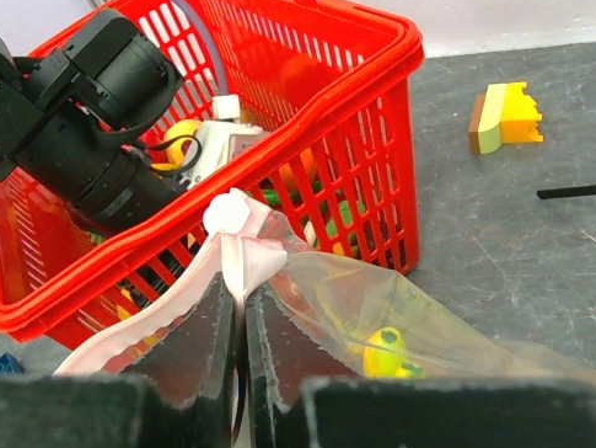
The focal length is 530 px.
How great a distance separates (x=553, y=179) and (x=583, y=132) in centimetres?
7.0

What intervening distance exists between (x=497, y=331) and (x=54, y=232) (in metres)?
0.388

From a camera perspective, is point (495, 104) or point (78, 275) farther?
point (495, 104)

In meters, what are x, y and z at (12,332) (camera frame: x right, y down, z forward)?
(-0.159, 0.061, 0.282)

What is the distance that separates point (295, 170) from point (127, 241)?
0.374ft

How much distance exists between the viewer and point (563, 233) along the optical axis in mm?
489

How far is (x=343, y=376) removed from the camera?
0.079 meters

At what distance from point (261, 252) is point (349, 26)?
29.9 cm

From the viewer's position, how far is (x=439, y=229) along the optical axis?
53.7 centimetres

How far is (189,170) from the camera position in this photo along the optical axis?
38.4 cm

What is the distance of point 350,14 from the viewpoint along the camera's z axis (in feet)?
1.247

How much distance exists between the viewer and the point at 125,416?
0.035m

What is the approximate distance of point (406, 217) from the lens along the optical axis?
0.451 m

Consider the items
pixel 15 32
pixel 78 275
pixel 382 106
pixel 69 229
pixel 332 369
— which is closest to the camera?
pixel 332 369

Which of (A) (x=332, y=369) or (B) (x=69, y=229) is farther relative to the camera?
(B) (x=69, y=229)

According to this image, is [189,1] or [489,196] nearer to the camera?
[489,196]

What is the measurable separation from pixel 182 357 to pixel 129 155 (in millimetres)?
290

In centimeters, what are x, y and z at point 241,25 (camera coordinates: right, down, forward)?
(-6.2, -21.6, 57.3)

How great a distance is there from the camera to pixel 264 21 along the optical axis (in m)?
0.512

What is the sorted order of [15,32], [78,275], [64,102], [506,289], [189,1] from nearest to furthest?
[78,275] → [64,102] → [506,289] → [189,1] → [15,32]

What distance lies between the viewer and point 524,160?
56.0 centimetres

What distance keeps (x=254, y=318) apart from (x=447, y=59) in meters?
0.689

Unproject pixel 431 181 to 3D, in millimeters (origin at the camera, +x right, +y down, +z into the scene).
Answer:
(141, -45, 583)
